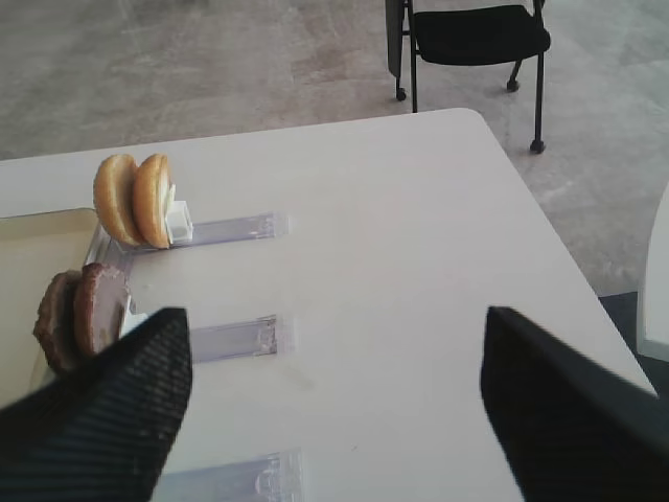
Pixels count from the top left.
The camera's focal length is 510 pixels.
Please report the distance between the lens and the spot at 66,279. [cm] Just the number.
39.6
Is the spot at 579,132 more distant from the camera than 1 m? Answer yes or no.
yes
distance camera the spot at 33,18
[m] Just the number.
3.661
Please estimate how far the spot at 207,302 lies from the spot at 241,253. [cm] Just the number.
6.9
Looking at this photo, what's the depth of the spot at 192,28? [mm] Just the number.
3325
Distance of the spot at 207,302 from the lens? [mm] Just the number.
488
